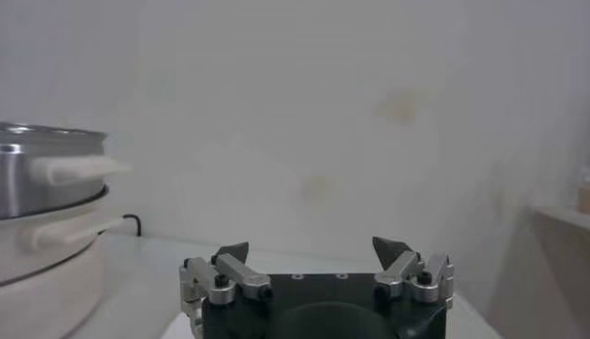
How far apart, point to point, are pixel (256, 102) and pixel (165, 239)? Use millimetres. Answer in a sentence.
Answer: My estimate is 346 mm.
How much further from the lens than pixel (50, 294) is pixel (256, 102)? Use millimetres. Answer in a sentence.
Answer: It's 318 mm farther away.
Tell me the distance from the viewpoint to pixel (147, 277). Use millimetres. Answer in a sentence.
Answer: Pixel (147, 277) sits about 484 mm away.
